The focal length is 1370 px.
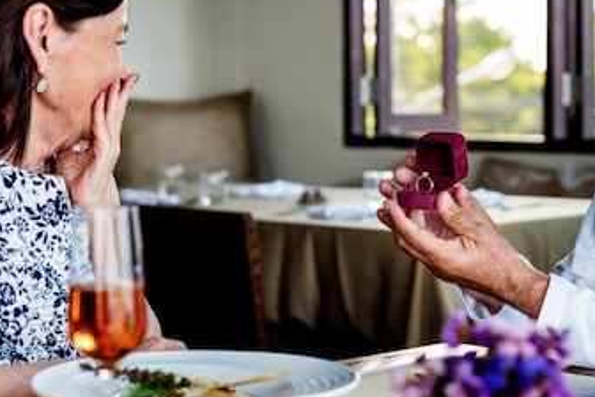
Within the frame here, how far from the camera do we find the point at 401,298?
372 centimetres

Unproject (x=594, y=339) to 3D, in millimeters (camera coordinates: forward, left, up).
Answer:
(1943, -424, -201)

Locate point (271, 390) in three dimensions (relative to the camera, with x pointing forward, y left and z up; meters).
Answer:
(1.46, 0.03, -0.21)

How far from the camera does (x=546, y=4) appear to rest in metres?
6.16

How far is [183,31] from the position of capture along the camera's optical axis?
750 centimetres

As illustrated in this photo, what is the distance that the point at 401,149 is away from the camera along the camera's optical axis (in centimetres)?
681

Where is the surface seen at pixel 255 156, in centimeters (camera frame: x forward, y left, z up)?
(766, 23, 23)

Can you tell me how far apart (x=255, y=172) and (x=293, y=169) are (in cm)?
21

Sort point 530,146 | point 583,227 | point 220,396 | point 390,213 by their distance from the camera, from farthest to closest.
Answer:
1. point 530,146
2. point 583,227
3. point 390,213
4. point 220,396

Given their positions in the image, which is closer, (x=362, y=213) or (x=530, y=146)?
(x=362, y=213)

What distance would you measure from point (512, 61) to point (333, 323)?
10.1 ft

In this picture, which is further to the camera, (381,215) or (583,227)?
(583,227)

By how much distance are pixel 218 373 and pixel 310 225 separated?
247 cm

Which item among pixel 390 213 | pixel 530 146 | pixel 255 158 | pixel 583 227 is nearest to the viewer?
pixel 390 213

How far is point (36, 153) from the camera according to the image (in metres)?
2.00

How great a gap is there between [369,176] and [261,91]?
325cm

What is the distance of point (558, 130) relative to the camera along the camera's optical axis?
614cm

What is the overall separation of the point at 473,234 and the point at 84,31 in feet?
2.07

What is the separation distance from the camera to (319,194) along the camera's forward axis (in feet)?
15.6

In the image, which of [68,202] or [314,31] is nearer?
[68,202]

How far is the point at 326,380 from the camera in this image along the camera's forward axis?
1454mm

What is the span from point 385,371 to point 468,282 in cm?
35

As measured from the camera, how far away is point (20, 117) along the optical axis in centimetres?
194
